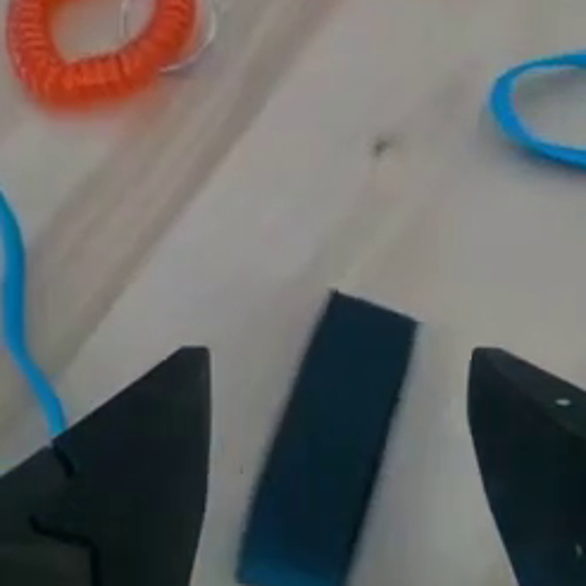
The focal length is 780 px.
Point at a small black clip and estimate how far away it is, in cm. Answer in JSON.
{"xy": [329, 439], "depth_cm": 14.2}
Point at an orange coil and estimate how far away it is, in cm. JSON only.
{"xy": [103, 3], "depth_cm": 19.8}
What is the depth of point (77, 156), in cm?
18.1
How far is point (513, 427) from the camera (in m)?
0.091
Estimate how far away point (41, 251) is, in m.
0.172
